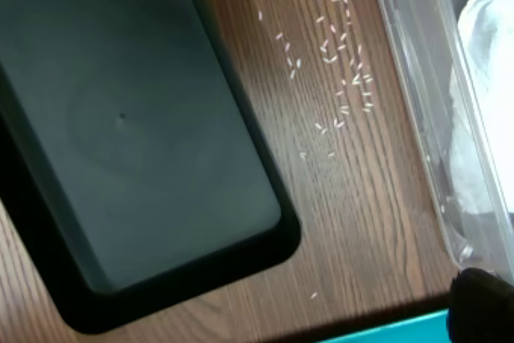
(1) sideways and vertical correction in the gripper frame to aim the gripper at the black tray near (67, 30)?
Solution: Left by 112mm, down by 32mm
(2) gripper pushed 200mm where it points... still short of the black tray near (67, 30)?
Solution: Yes
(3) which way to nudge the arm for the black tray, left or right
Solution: Left
